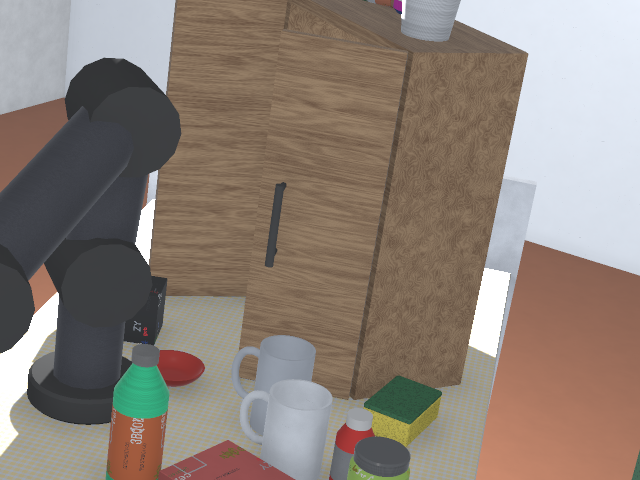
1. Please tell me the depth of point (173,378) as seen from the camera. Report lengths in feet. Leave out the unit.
5.6
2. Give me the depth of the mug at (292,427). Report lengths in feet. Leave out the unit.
4.9
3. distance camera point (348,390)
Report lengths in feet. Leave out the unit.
5.7
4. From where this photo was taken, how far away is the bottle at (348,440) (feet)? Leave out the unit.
4.9
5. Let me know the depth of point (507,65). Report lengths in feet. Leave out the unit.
5.4
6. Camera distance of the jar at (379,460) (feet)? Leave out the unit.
4.4
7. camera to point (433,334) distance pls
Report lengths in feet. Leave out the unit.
5.8
